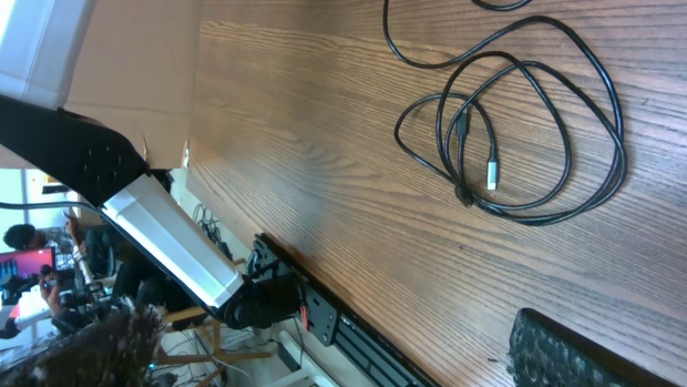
what is distance of the spot at pixel column 78, row 78 to the camera
1: 73.3cm
2: 146.7cm
1: 73.3cm
What's the 3D distance the spot at pixel column 49, row 105 to the spot at pixel column 186, row 11?
1: 31.8cm
2: 133.4cm
3: 15.5cm
4: 65.1cm
4: 65.1cm
How much distance separates the camera from the spot at pixel column 49, row 105?
1: 20.9cm
2: 29.4cm
2: 29.4cm
Estimate depth: the spot at pixel column 144, row 327.
1: 12.2cm
2: 8.6cm
2: 8.6cm
What's the 3D distance the spot at pixel column 105, row 189 to the spot at pixel column 590, row 52?
1: 44.0cm
2: 145.3cm
3: 79.9cm
4: 264.3cm
1: 44.0cm
what depth is the spot at pixel column 105, row 189 at
1: 33.2cm
2: 157.0cm
3: 341.3cm
4: 72.2cm
1: 33.2cm
